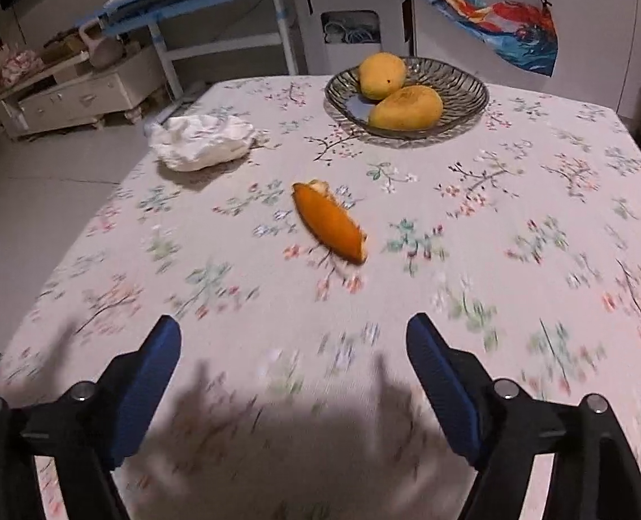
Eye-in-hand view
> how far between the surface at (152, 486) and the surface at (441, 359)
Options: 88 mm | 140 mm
140 mm
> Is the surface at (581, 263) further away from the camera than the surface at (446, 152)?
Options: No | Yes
No
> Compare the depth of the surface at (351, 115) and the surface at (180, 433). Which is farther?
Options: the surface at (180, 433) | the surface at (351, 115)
the surface at (351, 115)
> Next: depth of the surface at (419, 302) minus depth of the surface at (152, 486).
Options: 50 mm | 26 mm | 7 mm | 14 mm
50 mm
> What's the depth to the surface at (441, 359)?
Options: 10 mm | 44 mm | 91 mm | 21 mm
91 mm
